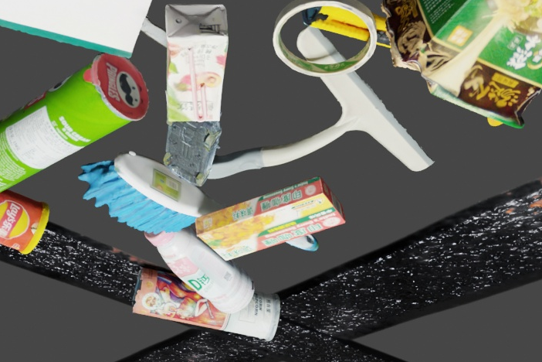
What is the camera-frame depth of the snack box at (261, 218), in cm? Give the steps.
Opposite edges: (208, 245), (338, 202)
Actual size parallel to the image plane ~ 15.8 cm
Apparent size = sqrt((338 - 208)**2 + (245 - 202)**2) = 137 px
Focal length ~ 710 px
Depth = focal length * actual size / apparent size = 710 * 15.8 / 137 = 81.9 cm
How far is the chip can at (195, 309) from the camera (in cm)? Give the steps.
Opposite edges: (137, 290), (279, 320)
Actual size parallel to the image plane ~ 21.8 cm
Apparent size = sqrt((279 - 137)**2 + (320 - 290)**2) = 145 px
Depth = focal length * actual size / apparent size = 710 * 21.8 / 145 = 106.7 cm
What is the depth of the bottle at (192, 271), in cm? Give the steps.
Opposite edges: (144, 234), (239, 311)
Actual size parallel to the image plane ~ 16.7 cm
Apparent size = sqrt((239 - 144)**2 + (311 - 234)**2) = 122 px
Depth = focal length * actual size / apparent size = 710 * 16.7 / 122 = 97.2 cm
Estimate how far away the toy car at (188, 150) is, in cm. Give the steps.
Opposite edges: (198, 121), (198, 186)
Actual size parallel to the image plane ~ 6.8 cm
Apparent size = 186 - 121 = 65 px
Depth = focal length * actual size / apparent size = 710 * 6.8 / 65 = 74.3 cm
